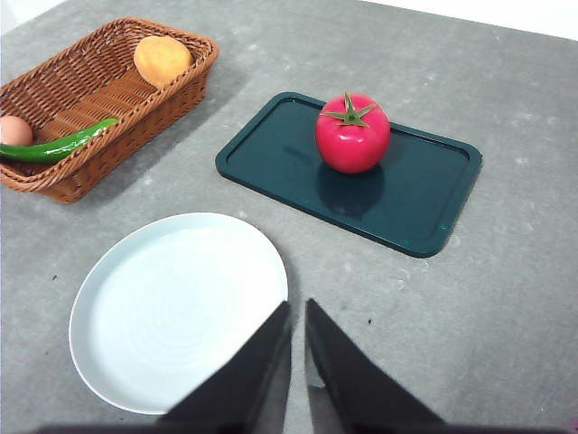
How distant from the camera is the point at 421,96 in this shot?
1.724 ft

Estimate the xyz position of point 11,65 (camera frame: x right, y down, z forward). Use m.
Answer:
(-0.452, -0.238, 0.644)

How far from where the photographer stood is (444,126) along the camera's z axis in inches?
19.21

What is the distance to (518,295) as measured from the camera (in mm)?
350

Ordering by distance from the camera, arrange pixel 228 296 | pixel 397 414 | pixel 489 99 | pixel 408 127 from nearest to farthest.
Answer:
pixel 397 414
pixel 228 296
pixel 408 127
pixel 489 99

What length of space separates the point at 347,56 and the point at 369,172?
237 millimetres

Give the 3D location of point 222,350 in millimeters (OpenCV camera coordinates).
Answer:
(-60, 110, 334)

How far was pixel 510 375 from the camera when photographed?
1.019 feet

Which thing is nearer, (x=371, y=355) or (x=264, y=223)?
(x=371, y=355)

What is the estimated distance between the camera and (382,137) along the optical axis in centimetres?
40.5

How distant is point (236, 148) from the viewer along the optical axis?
19.02 inches

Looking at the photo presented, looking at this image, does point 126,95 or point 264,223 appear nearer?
point 264,223

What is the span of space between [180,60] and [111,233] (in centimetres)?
23.1

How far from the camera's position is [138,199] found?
1.474 ft

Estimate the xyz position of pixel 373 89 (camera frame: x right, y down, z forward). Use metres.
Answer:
(0.102, -0.168, 0.542)

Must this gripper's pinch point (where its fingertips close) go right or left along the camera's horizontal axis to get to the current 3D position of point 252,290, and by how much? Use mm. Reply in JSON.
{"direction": "left", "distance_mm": 40}

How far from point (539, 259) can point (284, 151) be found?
0.281m

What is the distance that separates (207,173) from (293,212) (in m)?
0.118

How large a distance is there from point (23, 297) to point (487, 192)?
46.5 cm

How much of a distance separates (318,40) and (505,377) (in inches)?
20.44

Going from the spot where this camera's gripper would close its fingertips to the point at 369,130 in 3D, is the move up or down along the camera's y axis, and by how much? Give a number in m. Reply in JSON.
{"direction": "up", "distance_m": 0.113}

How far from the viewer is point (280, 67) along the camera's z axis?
590 mm

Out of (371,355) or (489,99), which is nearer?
(371,355)

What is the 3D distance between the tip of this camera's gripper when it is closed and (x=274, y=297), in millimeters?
236

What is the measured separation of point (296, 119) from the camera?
20.12 inches

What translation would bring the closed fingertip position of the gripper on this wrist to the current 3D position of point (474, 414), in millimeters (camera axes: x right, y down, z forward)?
(128, 114, 173)

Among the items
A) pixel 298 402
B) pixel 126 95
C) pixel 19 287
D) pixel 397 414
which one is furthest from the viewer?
pixel 126 95
